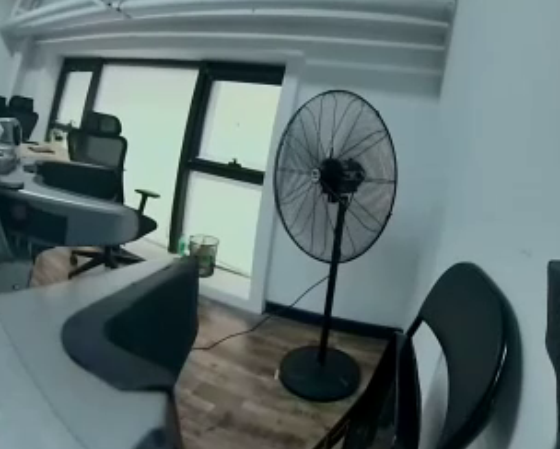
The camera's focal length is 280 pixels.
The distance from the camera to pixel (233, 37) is 1799 millimetres.
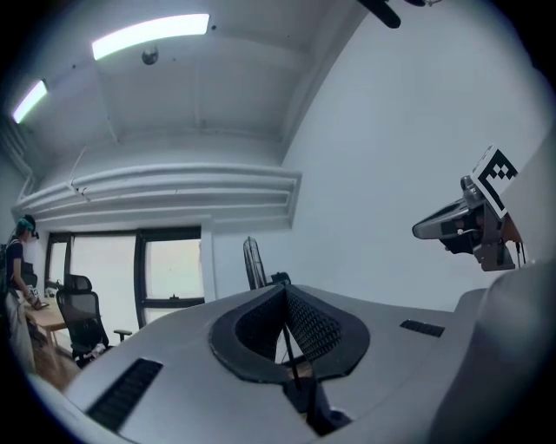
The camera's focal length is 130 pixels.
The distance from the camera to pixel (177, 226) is 1338 millimetres.
